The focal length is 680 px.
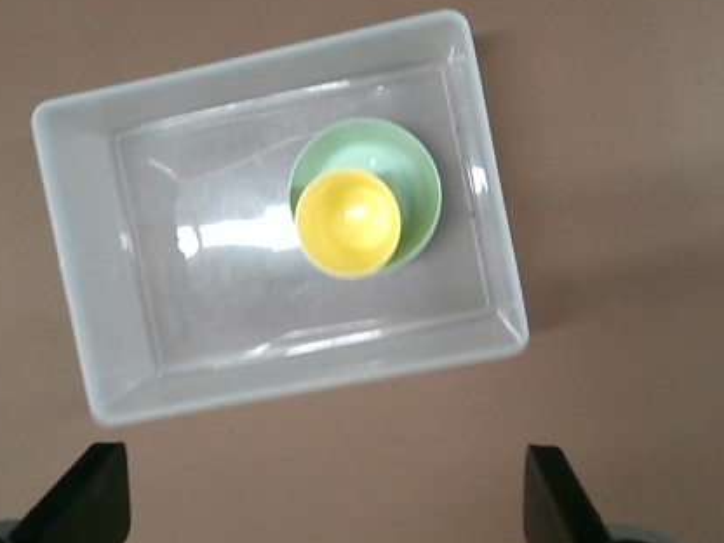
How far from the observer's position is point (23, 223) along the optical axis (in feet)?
1.945

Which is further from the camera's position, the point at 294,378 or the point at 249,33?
the point at 249,33

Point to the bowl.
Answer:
[408, 162]

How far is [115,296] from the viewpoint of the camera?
0.550m

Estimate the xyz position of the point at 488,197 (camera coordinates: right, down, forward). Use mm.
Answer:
(91, -53, 482)

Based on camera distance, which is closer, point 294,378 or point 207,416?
point 294,378

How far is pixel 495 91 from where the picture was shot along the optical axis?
1.796ft

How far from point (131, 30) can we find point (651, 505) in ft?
1.948

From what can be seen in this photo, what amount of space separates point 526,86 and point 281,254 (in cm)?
24.8

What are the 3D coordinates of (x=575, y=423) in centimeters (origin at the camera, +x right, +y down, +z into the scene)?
(17.7, 12.6, 56.4)

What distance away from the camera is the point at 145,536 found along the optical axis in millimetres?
608

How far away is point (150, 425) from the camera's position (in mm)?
599

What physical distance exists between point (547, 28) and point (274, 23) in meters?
0.227

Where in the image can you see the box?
(84, 260)

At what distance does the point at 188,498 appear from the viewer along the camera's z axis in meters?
0.601

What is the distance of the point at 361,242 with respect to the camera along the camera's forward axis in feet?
1.599

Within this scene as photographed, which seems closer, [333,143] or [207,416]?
[333,143]

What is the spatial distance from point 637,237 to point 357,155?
23.9 centimetres

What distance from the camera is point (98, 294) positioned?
0.521 metres

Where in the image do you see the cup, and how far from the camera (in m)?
(348,227), 0.486 m
